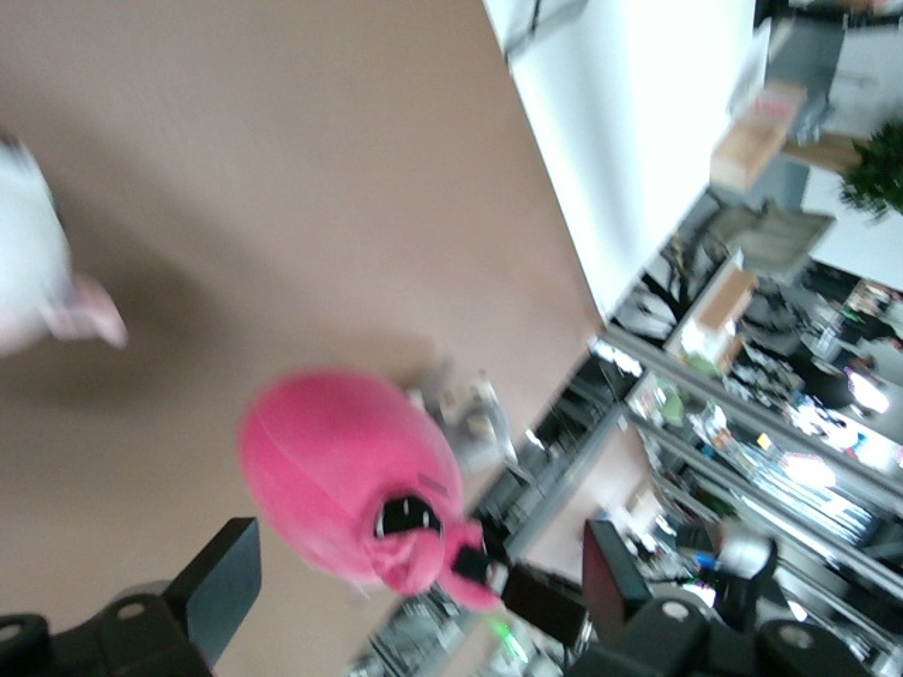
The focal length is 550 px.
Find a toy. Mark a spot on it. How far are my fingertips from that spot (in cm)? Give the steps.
Where the fingertips would meet: pixel (421, 551), depth ≈ 16.4 cm
Toy: pixel (340, 473), depth ≈ 35.6 cm
Ahead = object depth − fingertip depth = 35.6 − 16.4 = 19.2 cm
Right of the fingertips ≈ -6.5 cm
Down from the fingertips ≈ 2.1 cm
Straight-line distance = √(ahead² + right² + down²) = √(19.2² + (-6.5)² + 2.1²) = 20.4 cm
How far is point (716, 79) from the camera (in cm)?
106.3
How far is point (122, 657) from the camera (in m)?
0.09
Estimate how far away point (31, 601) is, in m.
0.54
